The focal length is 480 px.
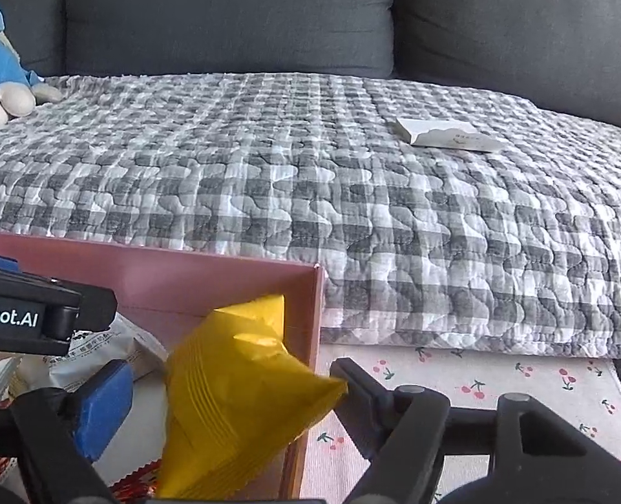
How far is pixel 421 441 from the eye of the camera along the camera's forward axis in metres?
0.077

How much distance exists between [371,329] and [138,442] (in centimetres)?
14.3

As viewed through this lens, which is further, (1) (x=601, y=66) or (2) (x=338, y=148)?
(1) (x=601, y=66)

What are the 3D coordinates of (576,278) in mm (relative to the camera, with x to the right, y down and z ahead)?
(178, 17, 285)

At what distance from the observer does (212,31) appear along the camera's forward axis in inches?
26.95

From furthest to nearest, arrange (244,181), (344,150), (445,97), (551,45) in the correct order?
(551,45) → (445,97) → (344,150) → (244,181)

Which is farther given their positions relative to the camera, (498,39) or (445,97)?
(498,39)

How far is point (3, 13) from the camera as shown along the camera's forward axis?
2.217ft

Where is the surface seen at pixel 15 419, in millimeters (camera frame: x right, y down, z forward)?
(-54, 32, 74)

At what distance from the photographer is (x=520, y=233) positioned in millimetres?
297

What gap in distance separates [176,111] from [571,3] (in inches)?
26.63

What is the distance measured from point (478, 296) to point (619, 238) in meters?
0.138

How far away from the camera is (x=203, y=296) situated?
0.885 ft

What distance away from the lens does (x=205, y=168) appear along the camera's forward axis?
331mm

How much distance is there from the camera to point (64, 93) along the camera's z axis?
62.4 cm

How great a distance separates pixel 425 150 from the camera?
372 millimetres

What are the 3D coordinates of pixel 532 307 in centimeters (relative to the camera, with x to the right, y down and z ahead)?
(14.0, 3.3, 27.7)

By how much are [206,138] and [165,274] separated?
0.169 meters

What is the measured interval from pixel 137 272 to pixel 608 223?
332mm

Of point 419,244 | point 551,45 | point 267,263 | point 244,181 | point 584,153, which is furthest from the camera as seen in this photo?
point 551,45

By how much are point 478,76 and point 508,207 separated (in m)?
0.485

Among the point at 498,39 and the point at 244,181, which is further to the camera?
the point at 498,39

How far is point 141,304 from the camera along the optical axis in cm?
27.6
